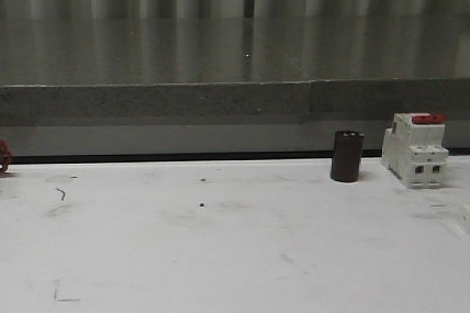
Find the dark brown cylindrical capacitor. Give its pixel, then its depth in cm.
(347, 146), 57.5 cm
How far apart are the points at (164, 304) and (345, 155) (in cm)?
29.1
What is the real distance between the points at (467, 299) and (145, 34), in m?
0.984
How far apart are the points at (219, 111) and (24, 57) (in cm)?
85.5
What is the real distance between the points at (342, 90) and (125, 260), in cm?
33.8
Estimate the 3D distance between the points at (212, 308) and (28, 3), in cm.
107.5
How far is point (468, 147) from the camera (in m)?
0.670
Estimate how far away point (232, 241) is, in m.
0.483
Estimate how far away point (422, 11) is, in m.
1.219
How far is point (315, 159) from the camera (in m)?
0.659
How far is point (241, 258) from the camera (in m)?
0.455
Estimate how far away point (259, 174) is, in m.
0.625
